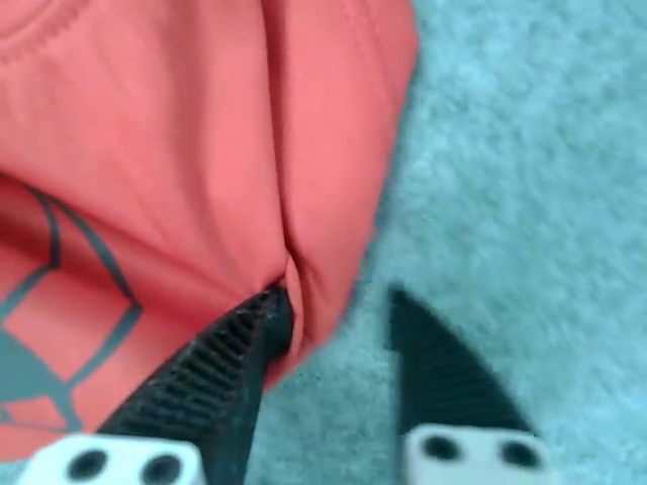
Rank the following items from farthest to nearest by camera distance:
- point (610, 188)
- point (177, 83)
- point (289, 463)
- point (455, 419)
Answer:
point (289, 463)
point (610, 188)
point (177, 83)
point (455, 419)

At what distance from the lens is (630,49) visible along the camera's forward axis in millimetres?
125

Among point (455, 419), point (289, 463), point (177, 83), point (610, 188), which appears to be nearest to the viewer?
point (455, 419)

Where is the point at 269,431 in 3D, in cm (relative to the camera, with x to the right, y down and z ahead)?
(-1.6, 6.6, 15.6)

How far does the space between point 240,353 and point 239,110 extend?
0.059 meters

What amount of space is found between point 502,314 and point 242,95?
4.12 inches

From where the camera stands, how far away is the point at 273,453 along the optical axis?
6.27 inches

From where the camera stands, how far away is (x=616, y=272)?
147 millimetres

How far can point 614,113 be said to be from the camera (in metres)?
0.130

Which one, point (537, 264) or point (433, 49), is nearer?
point (433, 49)

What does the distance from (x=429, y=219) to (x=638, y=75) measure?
2.75 inches

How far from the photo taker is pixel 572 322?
0.499ft

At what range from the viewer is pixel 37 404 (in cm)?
11.8

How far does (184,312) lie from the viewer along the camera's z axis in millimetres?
127

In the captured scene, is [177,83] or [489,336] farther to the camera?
[489,336]

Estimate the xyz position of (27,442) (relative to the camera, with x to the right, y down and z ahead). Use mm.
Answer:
(-78, 56, 124)

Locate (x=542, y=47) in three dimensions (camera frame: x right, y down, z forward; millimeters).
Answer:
(60, -50, 123)

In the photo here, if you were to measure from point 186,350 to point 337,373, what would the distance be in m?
0.064

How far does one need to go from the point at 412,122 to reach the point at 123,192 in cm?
7.9

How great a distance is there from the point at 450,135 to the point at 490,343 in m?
0.070

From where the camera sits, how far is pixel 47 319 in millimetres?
115

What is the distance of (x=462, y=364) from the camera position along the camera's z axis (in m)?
0.100
